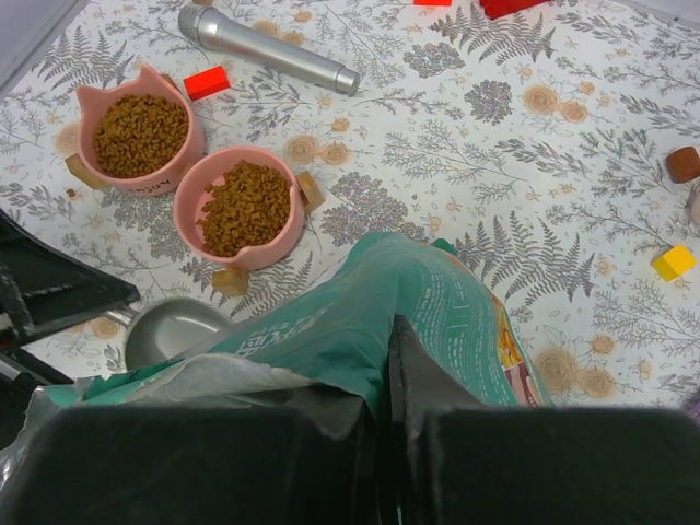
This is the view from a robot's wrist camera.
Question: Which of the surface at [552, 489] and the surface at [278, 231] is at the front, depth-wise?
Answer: surface at [552, 489]

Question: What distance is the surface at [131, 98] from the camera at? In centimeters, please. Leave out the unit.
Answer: 55.0

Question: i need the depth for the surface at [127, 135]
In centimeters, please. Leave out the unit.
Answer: 52.8

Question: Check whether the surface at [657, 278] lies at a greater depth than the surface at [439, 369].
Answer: Yep

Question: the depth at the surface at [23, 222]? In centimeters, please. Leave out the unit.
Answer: 57.2

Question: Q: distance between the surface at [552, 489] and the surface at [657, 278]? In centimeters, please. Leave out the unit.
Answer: 53.3

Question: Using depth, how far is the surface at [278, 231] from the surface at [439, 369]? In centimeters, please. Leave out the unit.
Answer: 40.7

